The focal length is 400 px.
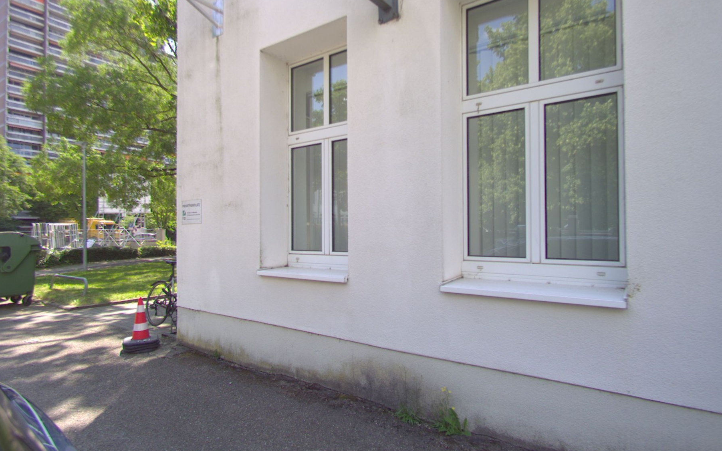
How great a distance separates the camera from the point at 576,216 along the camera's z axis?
3.24 meters

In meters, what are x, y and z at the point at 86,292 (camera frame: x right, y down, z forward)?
(-5.72, 1.36, 8.25)

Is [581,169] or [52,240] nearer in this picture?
[581,169]

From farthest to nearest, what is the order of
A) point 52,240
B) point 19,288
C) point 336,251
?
point 52,240, point 19,288, point 336,251

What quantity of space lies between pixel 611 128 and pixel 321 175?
2961mm

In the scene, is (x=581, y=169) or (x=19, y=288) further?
(x=19, y=288)

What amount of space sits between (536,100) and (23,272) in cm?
939

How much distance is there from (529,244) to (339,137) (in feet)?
6.65

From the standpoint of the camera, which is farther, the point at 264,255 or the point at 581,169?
the point at 264,255

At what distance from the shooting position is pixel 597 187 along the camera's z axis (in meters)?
3.19

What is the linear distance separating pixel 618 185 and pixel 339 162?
2.49 metres

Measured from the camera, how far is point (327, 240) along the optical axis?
4.81m

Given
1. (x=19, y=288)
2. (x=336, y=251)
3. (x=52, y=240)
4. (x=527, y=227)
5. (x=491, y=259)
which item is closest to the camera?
(x=491, y=259)

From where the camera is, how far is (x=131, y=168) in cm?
1928

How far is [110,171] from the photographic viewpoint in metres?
19.2

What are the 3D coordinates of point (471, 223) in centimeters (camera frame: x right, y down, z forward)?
(88, -2, 320)

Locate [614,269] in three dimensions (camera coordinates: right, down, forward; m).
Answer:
(1.69, 0.28, 2.69)

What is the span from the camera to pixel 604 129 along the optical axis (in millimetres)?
3206

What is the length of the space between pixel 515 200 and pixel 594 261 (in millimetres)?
751

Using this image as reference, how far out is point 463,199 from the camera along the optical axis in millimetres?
3215

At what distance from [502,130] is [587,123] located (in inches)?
26.4

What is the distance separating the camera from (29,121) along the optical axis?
73021mm

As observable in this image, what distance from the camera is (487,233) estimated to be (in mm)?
3491
